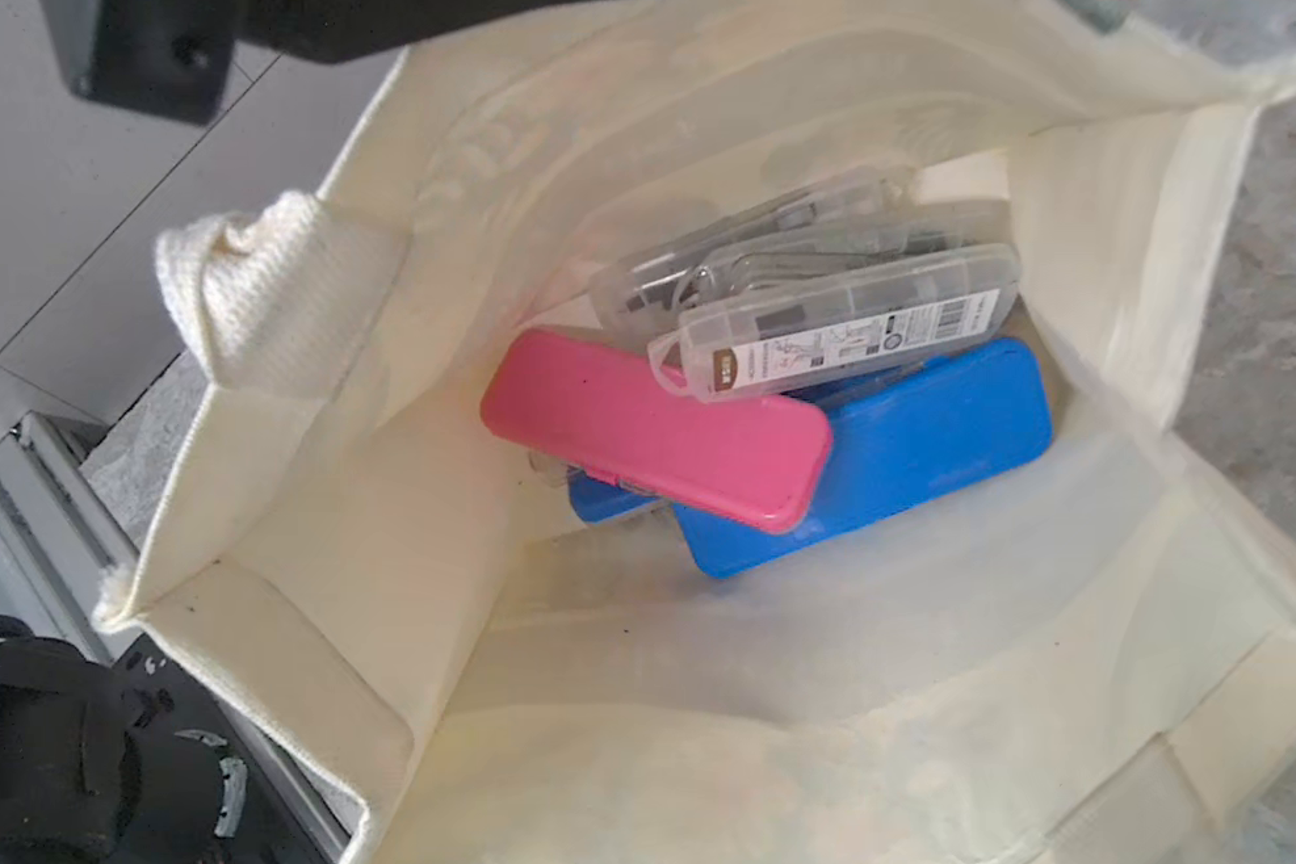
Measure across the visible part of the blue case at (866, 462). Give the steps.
Actual size: about 4.4 cm
Edges: (836, 386), (888, 518)
Size in the image = sqrt((888 - 836)^2 + (518 - 386)^2) = 142 px
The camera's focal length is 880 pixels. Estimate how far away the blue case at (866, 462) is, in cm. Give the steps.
Depth = focal length * actual size / size in the image = 880 * 4.4 / 142 = 27.3 cm
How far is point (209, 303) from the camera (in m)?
0.146
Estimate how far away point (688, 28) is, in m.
0.186
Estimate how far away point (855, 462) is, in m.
0.285
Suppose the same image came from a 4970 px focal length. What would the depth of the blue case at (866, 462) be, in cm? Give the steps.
Depth = focal length * actual size / size in the image = 4970 * 4.4 / 142 = 154.0 cm
